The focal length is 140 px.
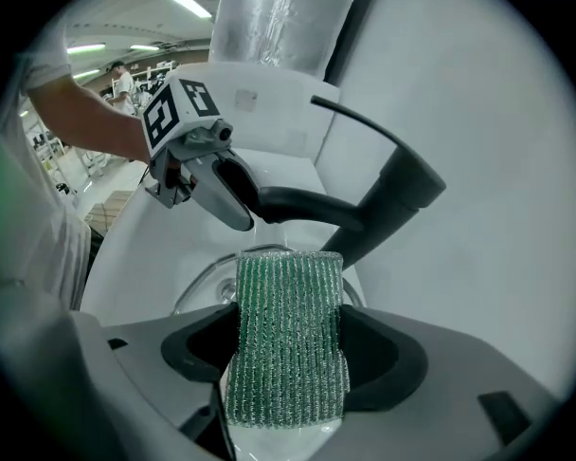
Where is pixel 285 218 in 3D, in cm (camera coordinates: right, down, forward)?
(-0.2, -0.9, 10.2)

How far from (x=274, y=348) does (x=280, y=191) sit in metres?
0.101

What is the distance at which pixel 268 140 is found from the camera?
40.1 centimetres

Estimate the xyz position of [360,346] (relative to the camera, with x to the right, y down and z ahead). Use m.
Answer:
(0.036, 0.058, 0.055)

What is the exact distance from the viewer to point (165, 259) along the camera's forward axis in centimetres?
22.8

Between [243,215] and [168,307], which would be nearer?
[243,215]

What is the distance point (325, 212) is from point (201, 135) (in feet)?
0.512

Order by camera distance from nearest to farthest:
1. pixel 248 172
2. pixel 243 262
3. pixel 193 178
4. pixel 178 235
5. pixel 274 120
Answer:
pixel 243 262, pixel 193 178, pixel 248 172, pixel 178 235, pixel 274 120

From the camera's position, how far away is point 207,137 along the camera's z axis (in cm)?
13.7

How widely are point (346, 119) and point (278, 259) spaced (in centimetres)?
41.0

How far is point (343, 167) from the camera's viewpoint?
0.327 metres

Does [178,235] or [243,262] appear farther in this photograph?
[178,235]

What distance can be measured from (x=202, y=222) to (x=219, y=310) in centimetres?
30.5

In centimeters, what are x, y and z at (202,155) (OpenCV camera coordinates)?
(-9.6, -8.5, 13.6)

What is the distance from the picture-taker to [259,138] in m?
0.389

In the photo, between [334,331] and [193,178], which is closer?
[334,331]

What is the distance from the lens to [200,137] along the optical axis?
12.7cm

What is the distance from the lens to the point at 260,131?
0.375 meters

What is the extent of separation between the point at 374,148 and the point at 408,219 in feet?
0.713

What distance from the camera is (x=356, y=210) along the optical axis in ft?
0.356

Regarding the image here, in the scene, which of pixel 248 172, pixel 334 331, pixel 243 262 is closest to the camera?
pixel 334 331

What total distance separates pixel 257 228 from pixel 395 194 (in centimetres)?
30.2

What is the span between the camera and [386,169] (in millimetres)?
84
